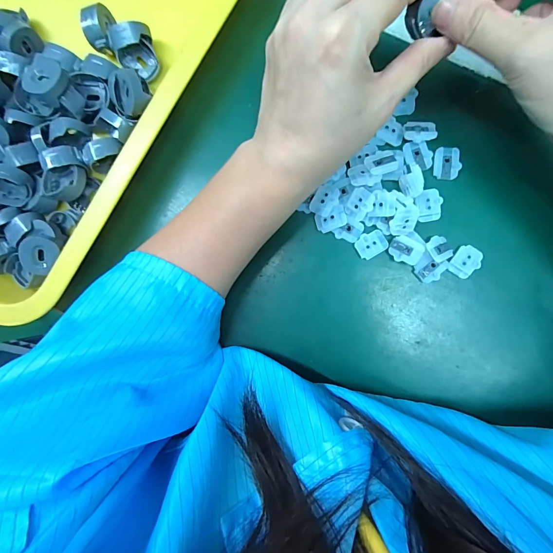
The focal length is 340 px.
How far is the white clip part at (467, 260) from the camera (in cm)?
23.2
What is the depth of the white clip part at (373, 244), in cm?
23.7
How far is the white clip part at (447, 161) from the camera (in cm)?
23.2
